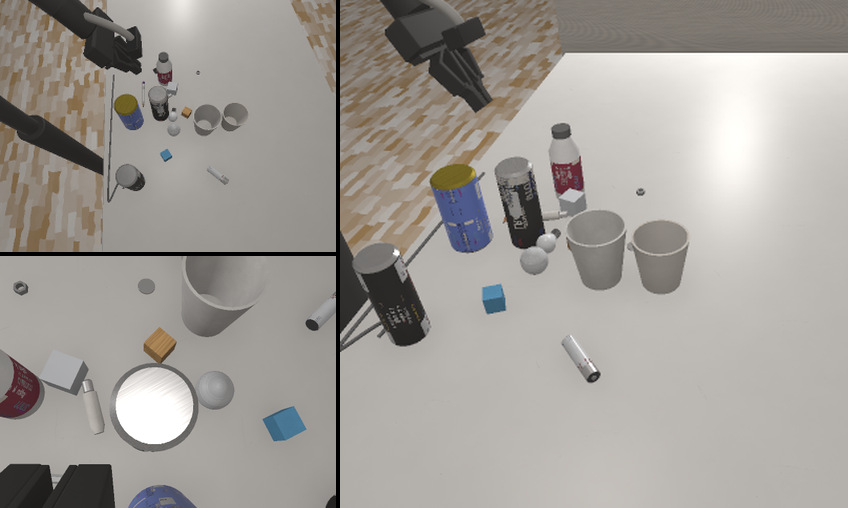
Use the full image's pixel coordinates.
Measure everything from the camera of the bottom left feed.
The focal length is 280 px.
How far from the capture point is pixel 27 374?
250 mm

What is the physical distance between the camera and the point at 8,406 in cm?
23.3

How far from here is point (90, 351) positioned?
305 millimetres

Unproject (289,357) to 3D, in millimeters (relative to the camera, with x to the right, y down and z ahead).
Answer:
(143, -30, 327)

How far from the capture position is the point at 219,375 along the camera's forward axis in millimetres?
275

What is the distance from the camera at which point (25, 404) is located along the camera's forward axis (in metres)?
0.26

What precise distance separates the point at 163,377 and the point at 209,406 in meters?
0.12

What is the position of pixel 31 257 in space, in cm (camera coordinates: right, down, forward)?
(-15.9, -14.4, 32.5)

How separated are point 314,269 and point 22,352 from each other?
0.37 metres

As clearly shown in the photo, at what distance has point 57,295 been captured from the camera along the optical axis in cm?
31.7

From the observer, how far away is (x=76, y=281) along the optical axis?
0.32 m

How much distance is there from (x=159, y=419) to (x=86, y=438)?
5.85 inches

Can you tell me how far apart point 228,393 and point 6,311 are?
0.830 ft

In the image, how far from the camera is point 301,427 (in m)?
0.28

